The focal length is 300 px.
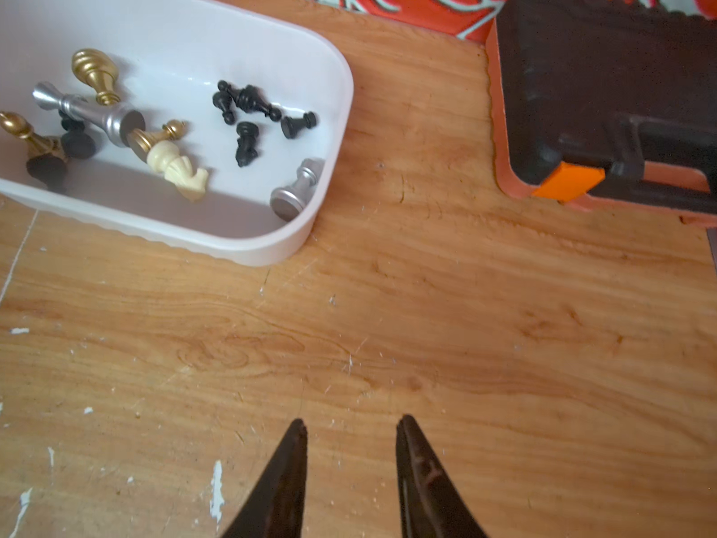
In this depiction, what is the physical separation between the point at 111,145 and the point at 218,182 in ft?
0.299

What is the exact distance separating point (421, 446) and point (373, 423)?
0.134 m

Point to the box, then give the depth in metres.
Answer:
[165,226], 0.157 metres

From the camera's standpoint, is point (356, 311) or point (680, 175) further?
point (680, 175)

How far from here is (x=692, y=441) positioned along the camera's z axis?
8.97 inches

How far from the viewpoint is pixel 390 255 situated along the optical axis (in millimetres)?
242

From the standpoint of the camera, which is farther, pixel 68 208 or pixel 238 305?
pixel 238 305

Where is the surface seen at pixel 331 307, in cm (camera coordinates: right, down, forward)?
(-2.0, 2.6, 22.3)

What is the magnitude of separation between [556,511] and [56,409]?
32.1cm

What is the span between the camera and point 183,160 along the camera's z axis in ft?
0.737

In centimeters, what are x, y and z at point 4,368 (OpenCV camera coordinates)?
(-22.1, 5.8, 18.5)

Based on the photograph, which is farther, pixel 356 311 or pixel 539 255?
pixel 539 255

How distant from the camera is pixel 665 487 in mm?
216

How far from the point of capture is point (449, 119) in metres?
0.292

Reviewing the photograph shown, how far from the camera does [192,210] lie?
0.755 feet

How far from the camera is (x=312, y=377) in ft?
0.680

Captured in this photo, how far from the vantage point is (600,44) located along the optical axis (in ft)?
0.876

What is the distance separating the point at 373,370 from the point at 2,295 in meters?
0.253
